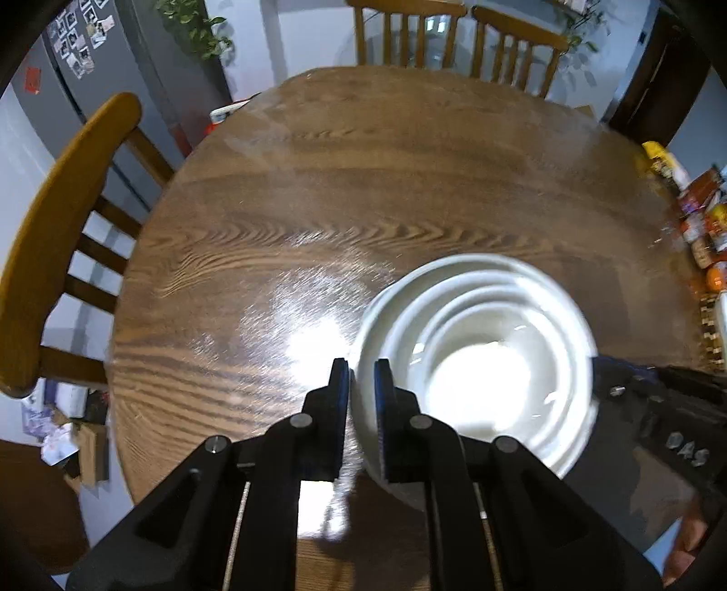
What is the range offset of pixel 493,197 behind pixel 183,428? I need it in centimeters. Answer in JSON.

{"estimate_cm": 8.8}

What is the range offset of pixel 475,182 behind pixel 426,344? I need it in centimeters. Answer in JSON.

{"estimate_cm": 13.6}

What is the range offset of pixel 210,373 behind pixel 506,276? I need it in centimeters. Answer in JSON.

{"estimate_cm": 5.4}

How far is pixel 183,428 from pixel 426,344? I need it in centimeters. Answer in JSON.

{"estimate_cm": 19.9}

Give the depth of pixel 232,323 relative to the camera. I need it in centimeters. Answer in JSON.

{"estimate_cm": 20.6}

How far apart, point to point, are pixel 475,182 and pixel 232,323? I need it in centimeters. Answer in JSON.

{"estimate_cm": 27.4}

